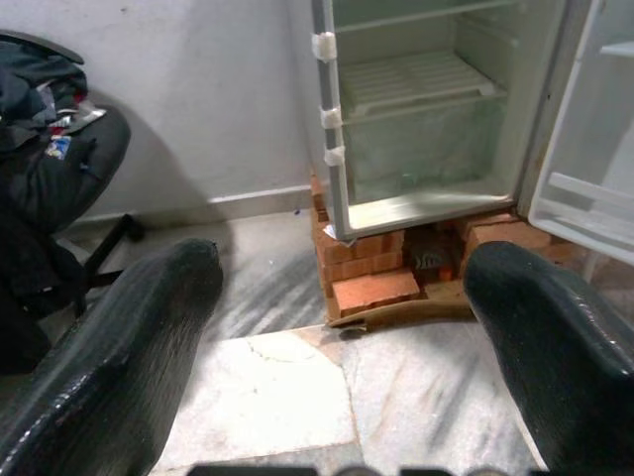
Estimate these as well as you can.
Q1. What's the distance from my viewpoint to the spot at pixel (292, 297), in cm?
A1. Depth: 110.6 centimetres.

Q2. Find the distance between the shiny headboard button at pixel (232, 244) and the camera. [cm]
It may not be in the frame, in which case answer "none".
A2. none

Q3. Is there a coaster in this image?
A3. nope

